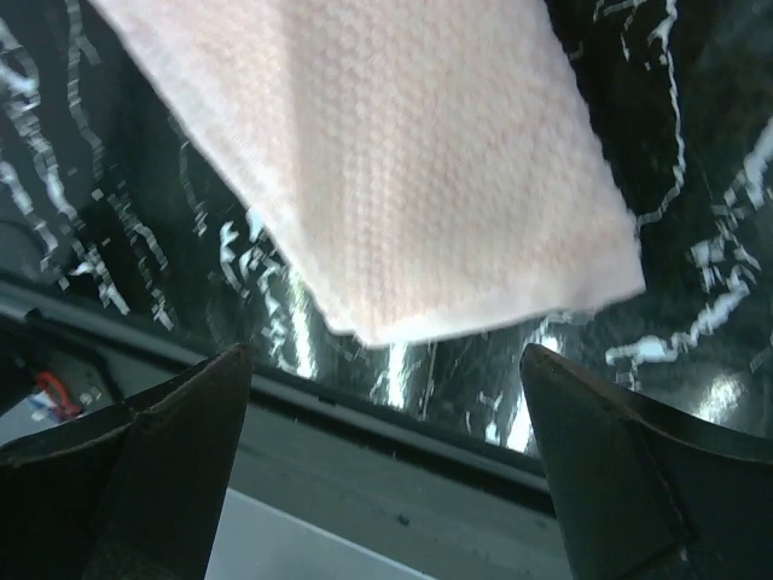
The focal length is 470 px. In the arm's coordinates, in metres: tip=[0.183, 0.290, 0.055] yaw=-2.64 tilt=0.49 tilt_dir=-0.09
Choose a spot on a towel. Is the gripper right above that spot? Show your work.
Towel: pixel (408, 144)
Spot straight below the gripper: (425, 296)
Gap right in the image ≈ -0.007 m
Gap up in the image ≈ 0.056 m
Image right, in the arm's axes = (cos(yaw), sin(yaw)) = (cos(-2.64), sin(-2.64)) = (-0.877, -0.481)
Image up, in the arm's axes = (-sin(yaw), cos(yaw)) = (0.481, -0.877)
Move = gap right × image right + gap up × image up = -0.007 × (-0.877, -0.481) + 0.056 × (0.481, -0.877) = (0.033, -0.046) m
Target = tip + move = (0.183, 0.290) + (0.033, -0.046) = (0.216, 0.244) m
Length of the move = √(0.033² + (-0.046)²) = 0.057 m
Lined up (within 0.02 m)? 0.057 ≥ 0.02, so no
